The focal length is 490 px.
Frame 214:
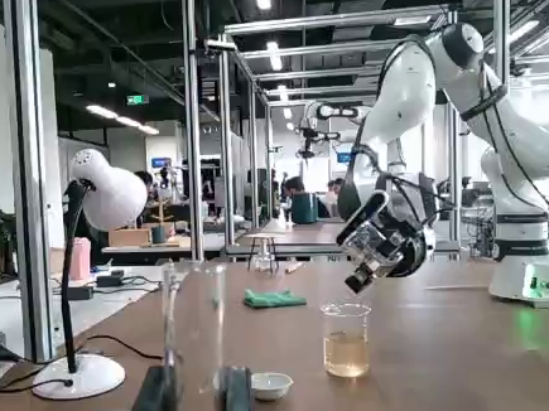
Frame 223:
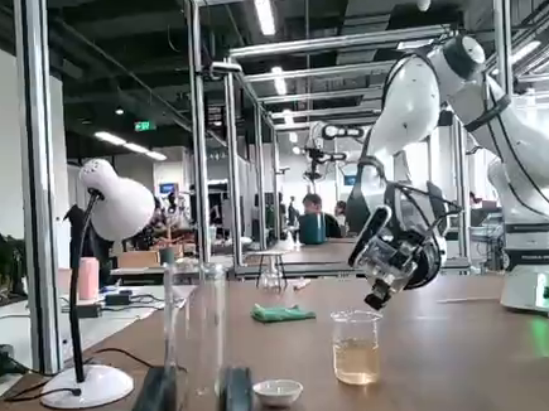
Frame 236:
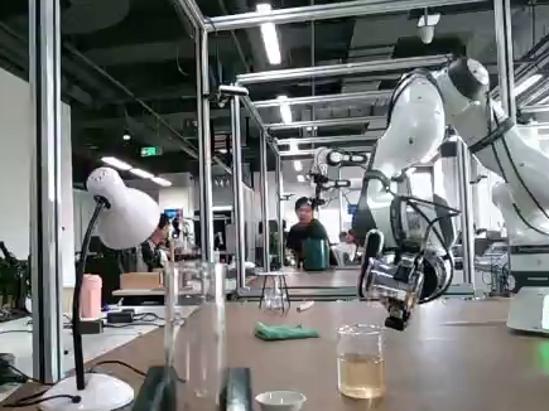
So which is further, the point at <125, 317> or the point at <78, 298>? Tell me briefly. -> It's the point at <125, 317>.
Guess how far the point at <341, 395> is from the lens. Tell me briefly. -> 29.0 inches or so.
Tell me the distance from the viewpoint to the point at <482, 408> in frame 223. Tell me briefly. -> 24.7 inches from the camera.
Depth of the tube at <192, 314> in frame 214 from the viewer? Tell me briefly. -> 5.3 inches from the camera.
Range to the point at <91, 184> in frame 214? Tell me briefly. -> The camera is 28.6 inches from the point at <91, 184> in frame 214.
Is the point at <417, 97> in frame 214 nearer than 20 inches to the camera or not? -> no
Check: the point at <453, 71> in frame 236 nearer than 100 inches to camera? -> yes
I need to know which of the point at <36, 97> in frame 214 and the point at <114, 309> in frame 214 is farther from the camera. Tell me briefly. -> Farther: the point at <114, 309> in frame 214
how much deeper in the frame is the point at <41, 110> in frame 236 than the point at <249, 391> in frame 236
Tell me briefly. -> Around 27.1 inches deeper.
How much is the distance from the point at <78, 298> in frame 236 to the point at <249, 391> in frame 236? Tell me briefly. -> They're about 24.2 inches apart.
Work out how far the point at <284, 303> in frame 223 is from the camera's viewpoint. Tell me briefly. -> 57.0 inches.
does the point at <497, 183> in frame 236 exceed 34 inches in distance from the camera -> yes
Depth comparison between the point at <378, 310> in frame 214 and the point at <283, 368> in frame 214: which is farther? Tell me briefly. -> The point at <378, 310> in frame 214 is farther.
